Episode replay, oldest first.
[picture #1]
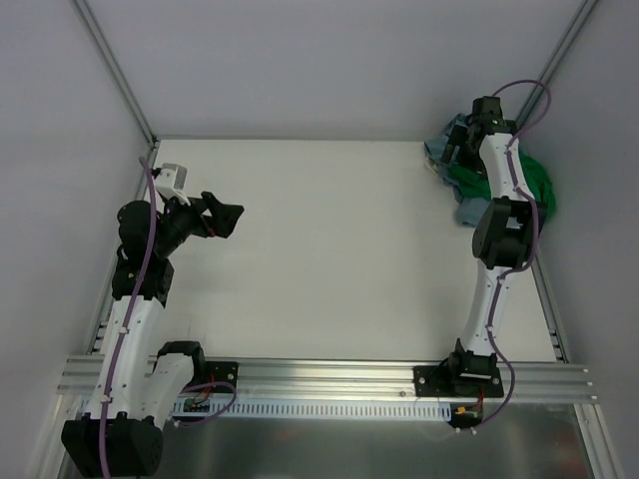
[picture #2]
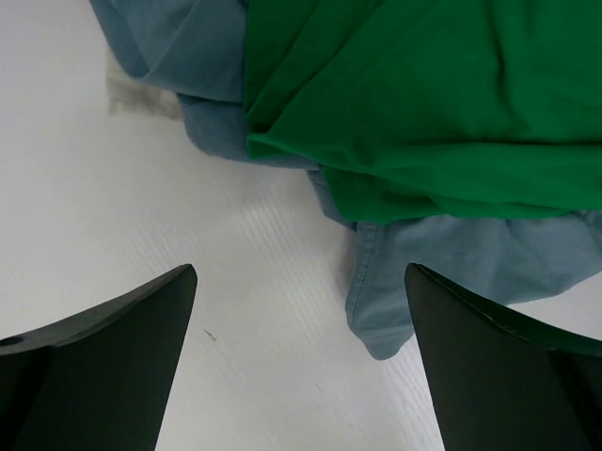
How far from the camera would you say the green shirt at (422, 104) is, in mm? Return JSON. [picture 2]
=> {"estimate_mm": 183}
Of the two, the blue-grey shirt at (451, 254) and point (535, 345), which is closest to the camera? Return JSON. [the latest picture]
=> {"estimate": "point (535, 345)"}
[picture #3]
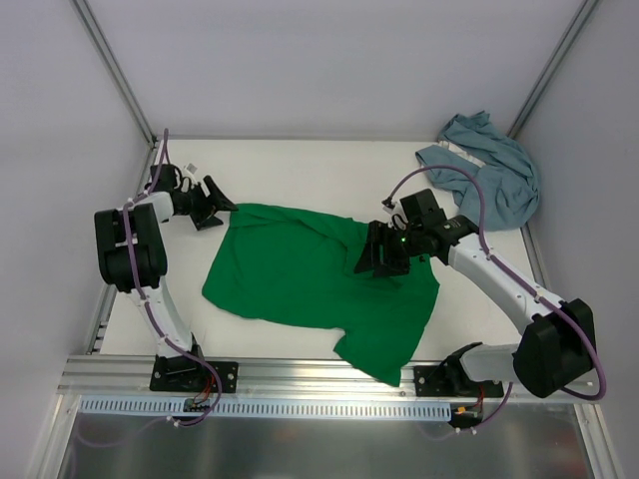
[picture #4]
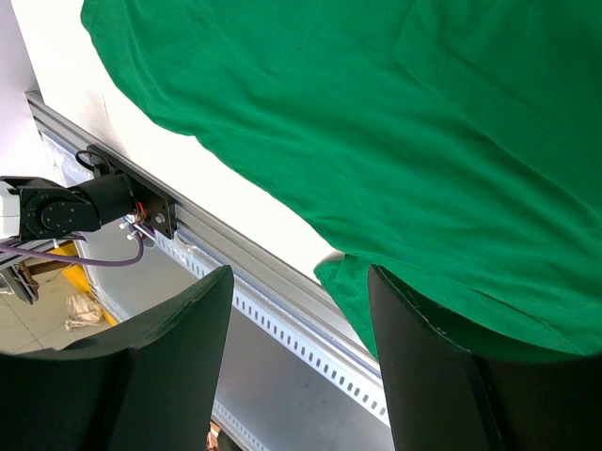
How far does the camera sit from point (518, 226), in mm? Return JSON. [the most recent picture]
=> {"estimate_mm": 214}
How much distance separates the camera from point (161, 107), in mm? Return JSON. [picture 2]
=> {"estimate_mm": 242}
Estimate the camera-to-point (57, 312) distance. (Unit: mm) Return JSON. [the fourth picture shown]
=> {"estimate_mm": 2875}
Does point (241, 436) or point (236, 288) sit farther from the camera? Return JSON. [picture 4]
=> {"estimate": "point (241, 436)"}
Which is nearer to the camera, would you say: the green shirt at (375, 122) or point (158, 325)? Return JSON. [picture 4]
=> {"estimate": "point (158, 325)"}
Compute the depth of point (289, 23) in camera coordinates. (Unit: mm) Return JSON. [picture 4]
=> {"estimate_mm": 245}
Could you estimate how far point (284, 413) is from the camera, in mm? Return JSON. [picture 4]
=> {"estimate_mm": 548}
